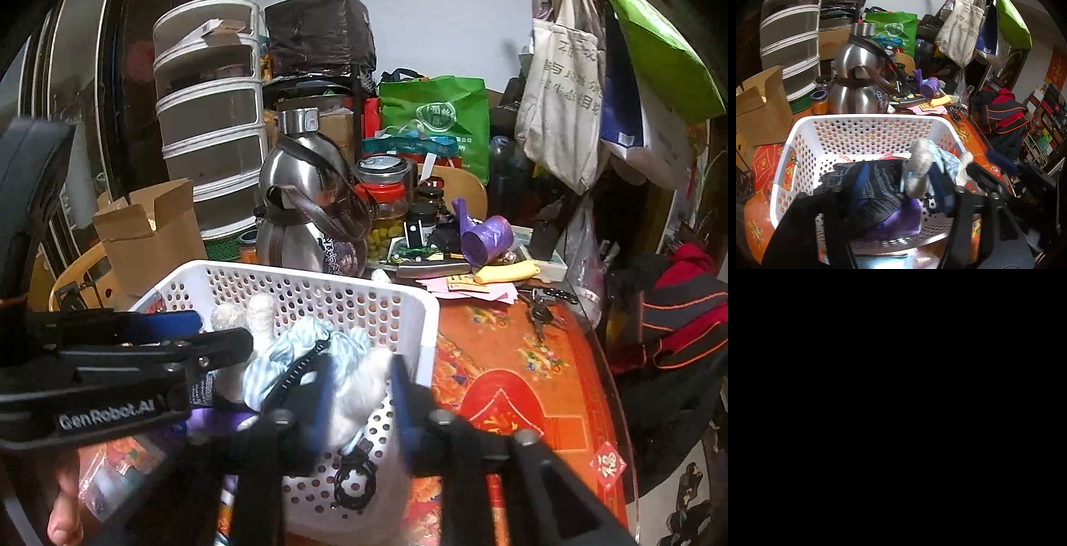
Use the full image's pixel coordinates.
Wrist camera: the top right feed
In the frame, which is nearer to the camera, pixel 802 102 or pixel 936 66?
pixel 802 102

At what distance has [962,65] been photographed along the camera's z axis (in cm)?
58.2

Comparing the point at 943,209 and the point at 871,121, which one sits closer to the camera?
the point at 943,209

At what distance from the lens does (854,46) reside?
0.211 m

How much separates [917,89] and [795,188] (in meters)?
0.499

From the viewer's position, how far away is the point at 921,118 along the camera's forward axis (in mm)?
250

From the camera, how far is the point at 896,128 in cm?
26.0

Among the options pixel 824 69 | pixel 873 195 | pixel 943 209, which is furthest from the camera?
pixel 824 69

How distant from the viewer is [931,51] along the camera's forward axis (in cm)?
86.4

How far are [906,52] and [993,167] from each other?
887 mm

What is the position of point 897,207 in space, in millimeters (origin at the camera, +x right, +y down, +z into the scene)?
(0, 90, 128)

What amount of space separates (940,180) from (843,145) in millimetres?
231

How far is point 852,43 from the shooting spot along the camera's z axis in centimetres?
20.9

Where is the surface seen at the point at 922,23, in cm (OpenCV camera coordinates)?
(23.2, -101.2, 86.1)

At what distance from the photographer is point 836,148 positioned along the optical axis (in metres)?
0.265

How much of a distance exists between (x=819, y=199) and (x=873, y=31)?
30.5 cm

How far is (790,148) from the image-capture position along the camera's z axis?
5.89 inches
